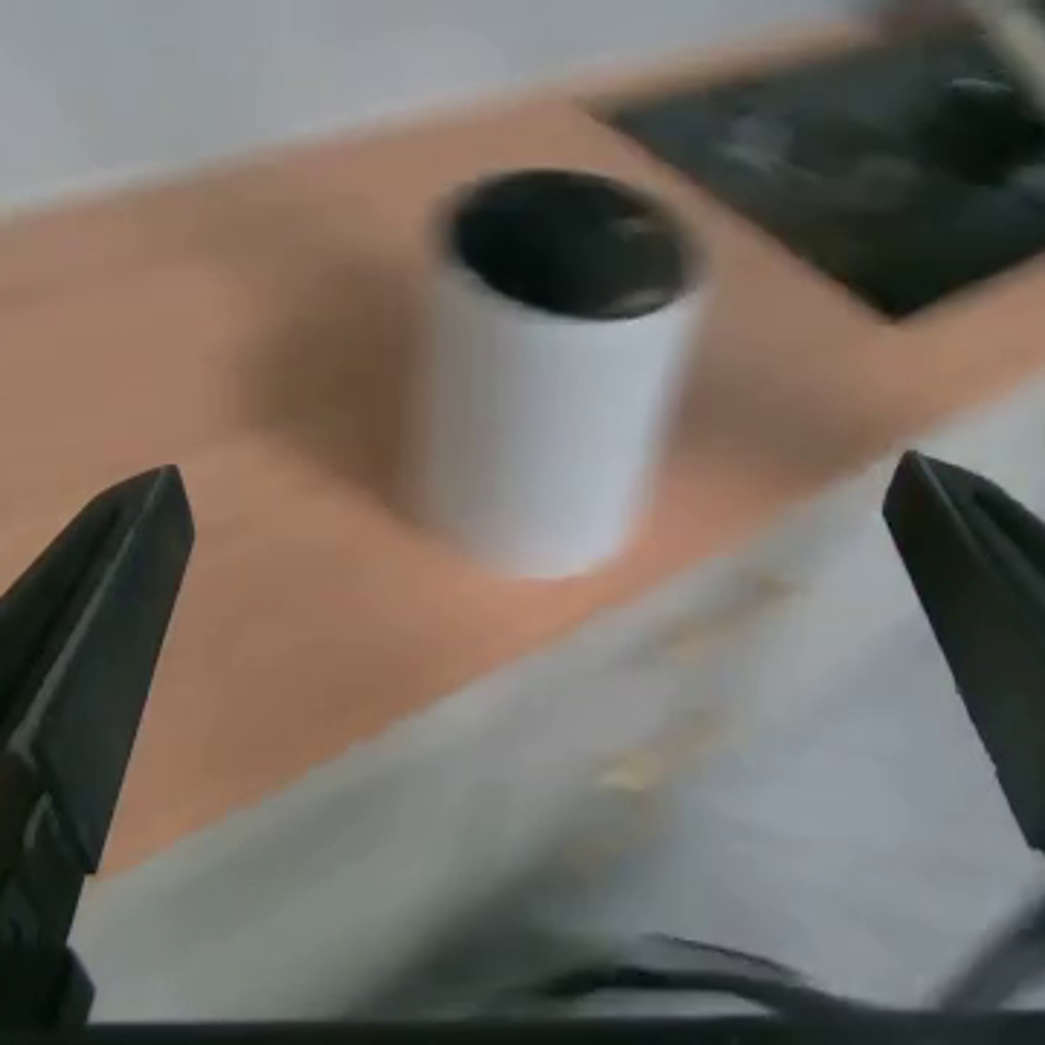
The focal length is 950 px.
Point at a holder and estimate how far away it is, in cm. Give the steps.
Location: (535, 550)
Opposite edges: (526, 576), (584, 171)
Size in pixels = √((584 - 526)² + (576 - 171)²) = 409 px
Real size ≈ 23.3 cm
Distance = focal length × real size / size in pixels = 950 × 23.3 / 409 = 54.1 cm
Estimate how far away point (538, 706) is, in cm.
67.3
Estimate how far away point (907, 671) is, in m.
1.526
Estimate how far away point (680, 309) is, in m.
0.455
